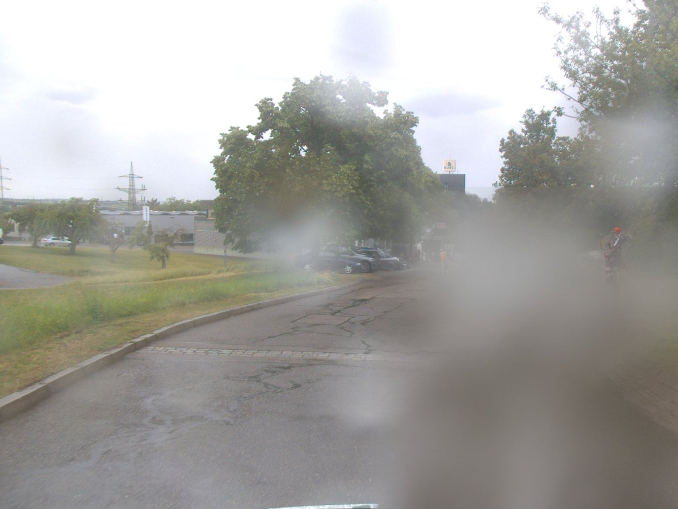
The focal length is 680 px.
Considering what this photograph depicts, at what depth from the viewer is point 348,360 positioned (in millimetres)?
9719

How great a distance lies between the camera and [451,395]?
7.48 m

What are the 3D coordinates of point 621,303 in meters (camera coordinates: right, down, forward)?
(8.82, 1.45, 21.02)

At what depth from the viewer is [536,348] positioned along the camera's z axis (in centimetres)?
1132

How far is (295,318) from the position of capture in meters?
14.5

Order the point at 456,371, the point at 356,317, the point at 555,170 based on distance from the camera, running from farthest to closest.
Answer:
the point at 555,170 > the point at 356,317 > the point at 456,371

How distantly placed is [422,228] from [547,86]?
60.1 m

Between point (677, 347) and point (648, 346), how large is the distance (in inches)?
18.4

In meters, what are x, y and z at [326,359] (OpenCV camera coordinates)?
(-0.18, 1.39, 9.54)

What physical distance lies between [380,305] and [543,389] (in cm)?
1020

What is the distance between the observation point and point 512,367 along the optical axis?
9426 mm

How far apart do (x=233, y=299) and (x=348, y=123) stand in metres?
15.5

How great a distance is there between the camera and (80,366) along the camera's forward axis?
7875 mm

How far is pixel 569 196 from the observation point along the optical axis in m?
29.1

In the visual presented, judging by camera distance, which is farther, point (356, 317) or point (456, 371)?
point (356, 317)

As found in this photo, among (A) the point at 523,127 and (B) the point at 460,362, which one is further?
(A) the point at 523,127

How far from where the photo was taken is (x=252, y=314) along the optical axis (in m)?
15.2

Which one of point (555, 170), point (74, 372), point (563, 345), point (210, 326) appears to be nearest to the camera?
point (74, 372)

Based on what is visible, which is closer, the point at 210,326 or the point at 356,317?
the point at 210,326

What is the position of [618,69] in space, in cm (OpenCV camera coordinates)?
(361, -229, 869)

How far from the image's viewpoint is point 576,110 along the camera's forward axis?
31.1 ft

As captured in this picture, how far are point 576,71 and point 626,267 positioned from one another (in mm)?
39283

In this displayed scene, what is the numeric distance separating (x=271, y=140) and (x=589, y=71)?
22.4 m
